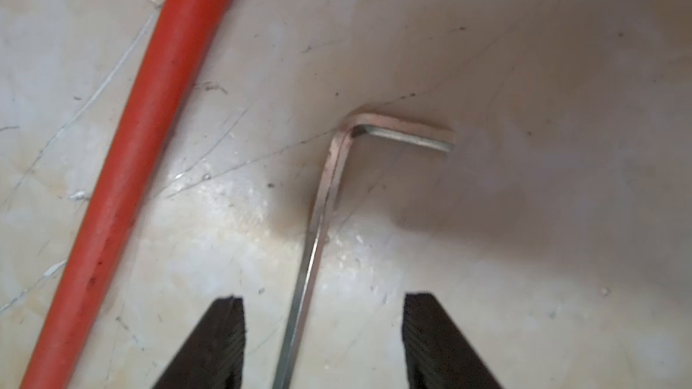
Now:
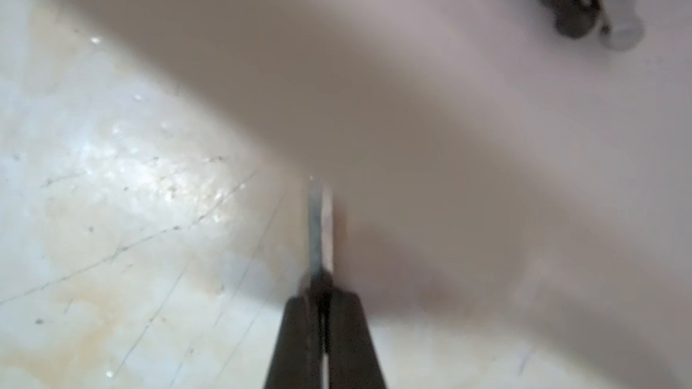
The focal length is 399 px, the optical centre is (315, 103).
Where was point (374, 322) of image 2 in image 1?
[579, 195]
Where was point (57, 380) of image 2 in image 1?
[274, 246]
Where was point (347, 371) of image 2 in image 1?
on the gripper
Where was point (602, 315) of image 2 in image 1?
out of view
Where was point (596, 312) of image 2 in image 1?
out of view
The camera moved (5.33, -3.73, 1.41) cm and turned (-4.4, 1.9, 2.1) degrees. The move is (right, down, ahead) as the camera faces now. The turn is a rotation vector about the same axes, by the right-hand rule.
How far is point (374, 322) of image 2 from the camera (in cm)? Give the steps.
Same point in image 1: (579, 195)
Lens distortion: small, but non-square pixels can throw off triangulation
Depth ≈ 9.6 cm
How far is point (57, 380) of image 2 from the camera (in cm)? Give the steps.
Same point in image 1: (274, 246)
Lens distortion: small, but non-square pixels can throw off triangulation
Depth ≈ 10.4 cm
